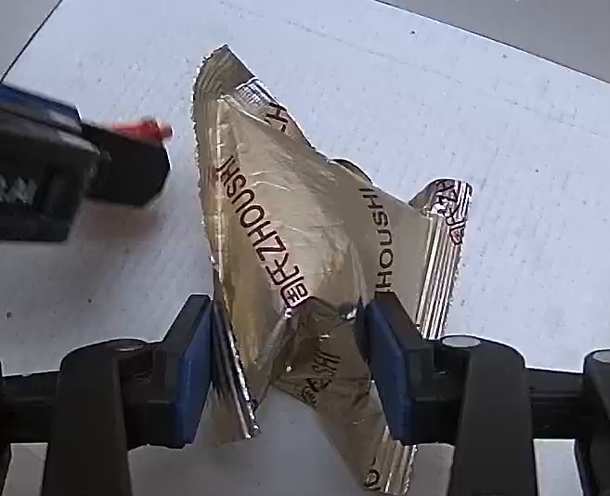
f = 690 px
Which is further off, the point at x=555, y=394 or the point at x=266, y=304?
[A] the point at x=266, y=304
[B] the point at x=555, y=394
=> [A] the point at x=266, y=304
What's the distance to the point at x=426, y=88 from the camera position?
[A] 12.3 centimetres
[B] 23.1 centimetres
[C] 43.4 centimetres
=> [B] 23.1 centimetres
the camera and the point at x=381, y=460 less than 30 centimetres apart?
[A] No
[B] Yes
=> [B] Yes
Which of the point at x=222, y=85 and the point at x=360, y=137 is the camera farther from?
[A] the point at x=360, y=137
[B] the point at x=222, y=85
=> [A] the point at x=360, y=137
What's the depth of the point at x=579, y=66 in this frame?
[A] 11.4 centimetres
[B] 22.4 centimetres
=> [B] 22.4 centimetres
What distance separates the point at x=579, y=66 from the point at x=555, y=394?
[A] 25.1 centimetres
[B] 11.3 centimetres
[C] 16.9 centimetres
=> [C] 16.9 centimetres
